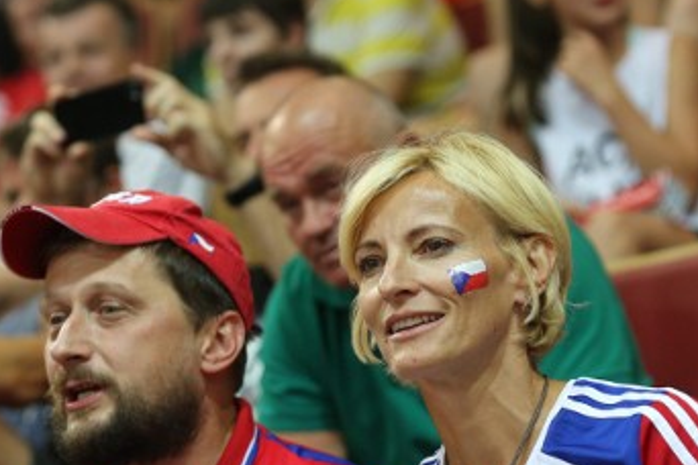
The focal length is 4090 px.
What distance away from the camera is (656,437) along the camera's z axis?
4.55 m

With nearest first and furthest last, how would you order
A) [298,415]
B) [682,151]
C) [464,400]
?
1. [464,400]
2. [298,415]
3. [682,151]

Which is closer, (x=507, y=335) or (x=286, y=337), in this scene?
(x=507, y=335)

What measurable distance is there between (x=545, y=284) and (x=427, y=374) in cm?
23

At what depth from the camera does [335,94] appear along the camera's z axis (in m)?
6.44

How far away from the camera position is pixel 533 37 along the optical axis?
8.82 meters

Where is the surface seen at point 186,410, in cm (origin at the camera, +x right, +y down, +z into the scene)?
(-21, 23, 528)

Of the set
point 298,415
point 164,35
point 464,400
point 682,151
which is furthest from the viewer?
point 164,35

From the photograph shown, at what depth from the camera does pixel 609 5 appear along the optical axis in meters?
8.60

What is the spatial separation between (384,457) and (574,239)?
54 centimetres

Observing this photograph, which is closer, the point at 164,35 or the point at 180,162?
the point at 180,162

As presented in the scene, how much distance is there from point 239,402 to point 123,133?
1.62 meters

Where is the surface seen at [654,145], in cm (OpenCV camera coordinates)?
(61, -17, 814)

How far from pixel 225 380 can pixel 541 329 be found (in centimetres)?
66

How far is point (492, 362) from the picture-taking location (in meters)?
4.81

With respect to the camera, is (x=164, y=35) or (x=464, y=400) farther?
(x=164, y=35)

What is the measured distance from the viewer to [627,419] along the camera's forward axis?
181 inches

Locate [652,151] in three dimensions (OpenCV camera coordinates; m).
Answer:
(0.60, -0.16, 8.13)

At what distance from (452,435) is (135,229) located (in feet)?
2.25

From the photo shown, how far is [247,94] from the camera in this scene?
742cm

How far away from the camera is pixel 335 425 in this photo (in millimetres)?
6266

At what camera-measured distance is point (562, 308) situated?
492 centimetres

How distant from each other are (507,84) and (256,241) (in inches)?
72.3
